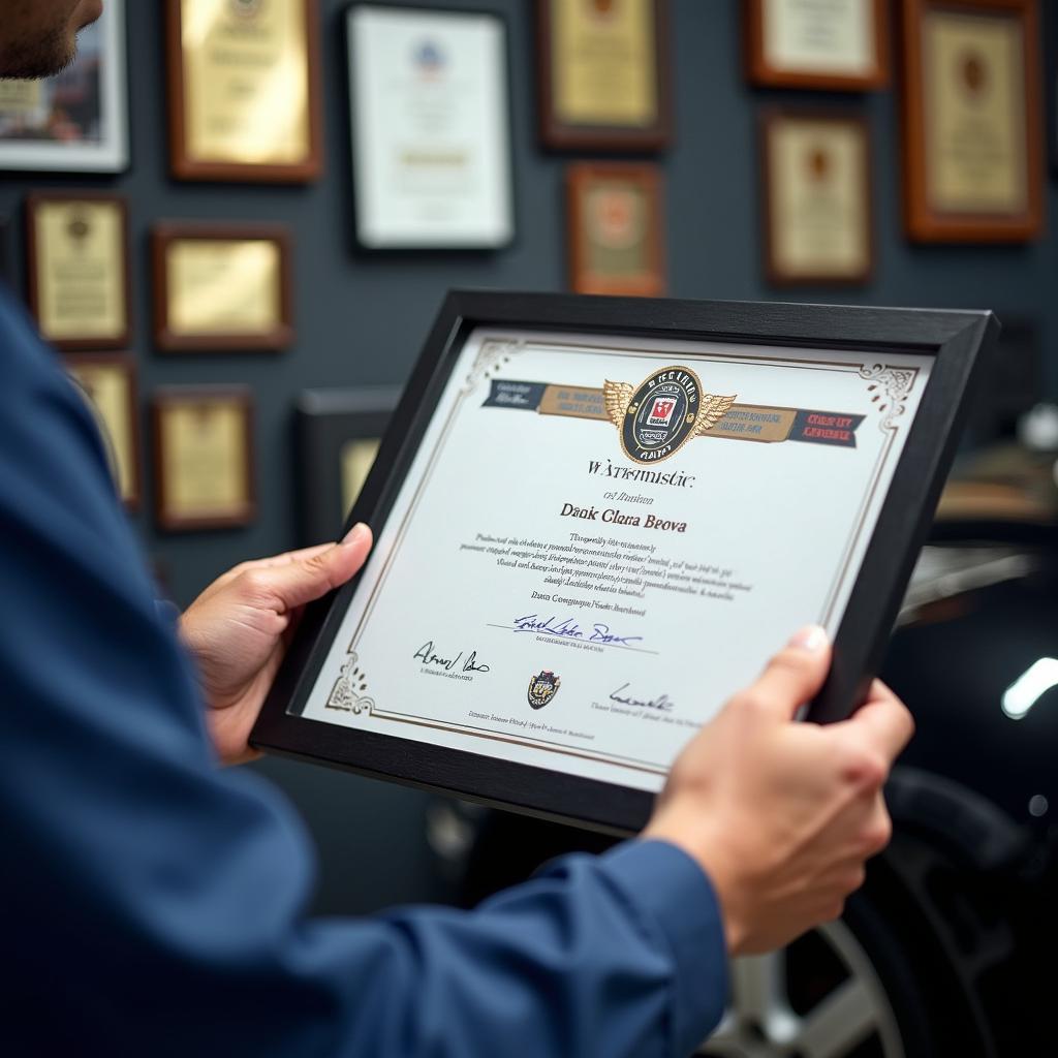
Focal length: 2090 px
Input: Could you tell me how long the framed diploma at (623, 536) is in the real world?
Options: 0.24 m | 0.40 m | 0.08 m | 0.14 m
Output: 0.40 m
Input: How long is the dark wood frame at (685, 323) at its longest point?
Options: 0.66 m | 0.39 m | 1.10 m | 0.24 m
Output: 0.39 m
